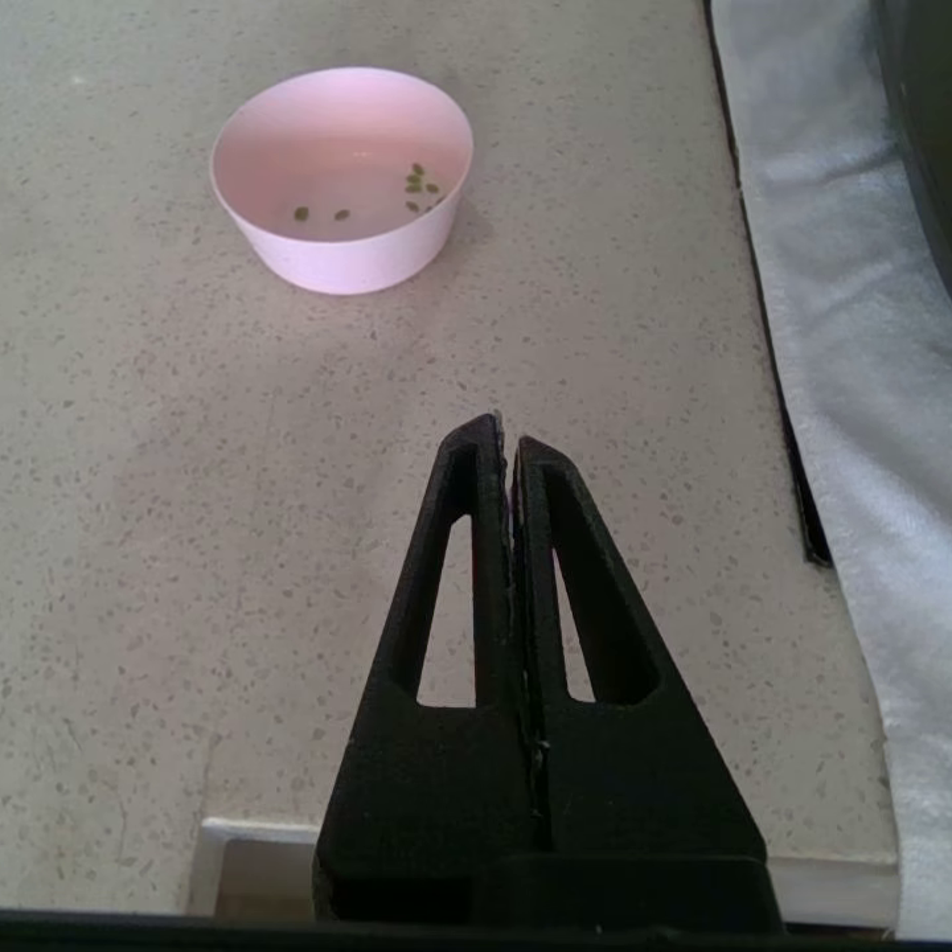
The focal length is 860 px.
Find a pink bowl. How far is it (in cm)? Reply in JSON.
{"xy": [341, 180], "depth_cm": 45.0}
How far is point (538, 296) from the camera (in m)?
0.416
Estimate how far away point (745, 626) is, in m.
0.325
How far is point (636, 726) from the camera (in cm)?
8.4
